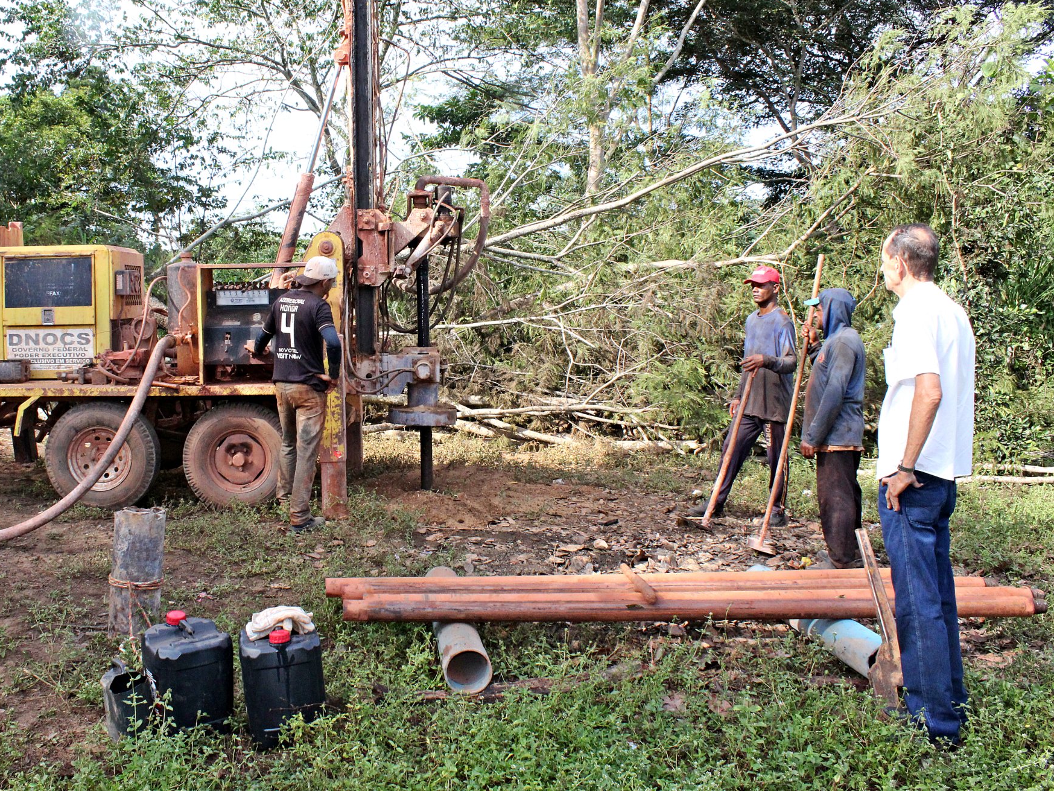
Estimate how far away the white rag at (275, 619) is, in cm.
362.1
